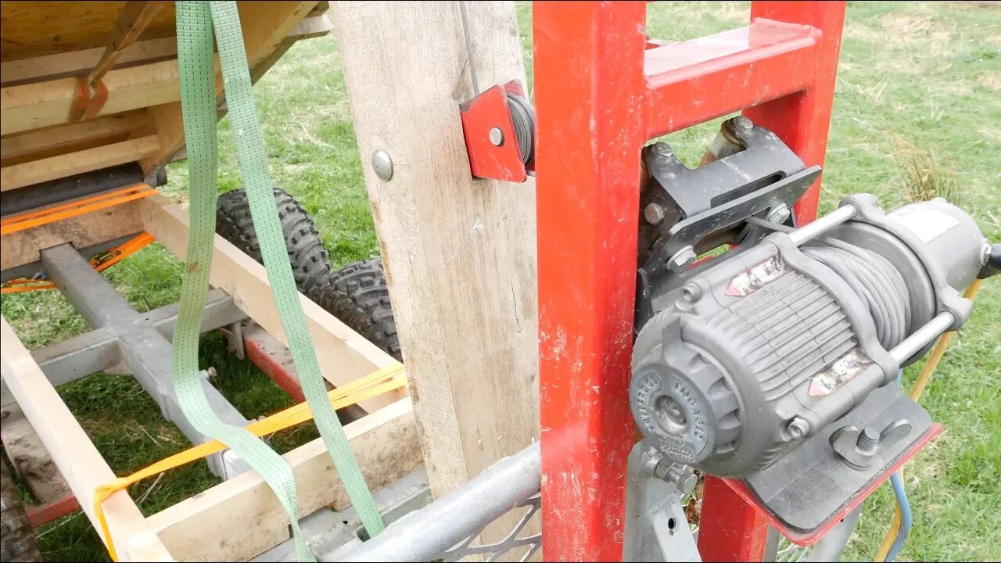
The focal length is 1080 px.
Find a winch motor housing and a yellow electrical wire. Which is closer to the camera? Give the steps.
Winch motor housing: at (796, 332), depth ≈ 72.6 cm
Yellow electrical wire: at (917, 396), depth ≈ 101.4 cm
Compare the depths: 72.6 < 101.4
Answer: winch motor housing
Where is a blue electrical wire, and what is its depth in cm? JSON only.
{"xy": [902, 506], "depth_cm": 108.4}
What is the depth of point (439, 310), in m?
0.945
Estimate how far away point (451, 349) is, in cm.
96.5
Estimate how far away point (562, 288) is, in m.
0.768
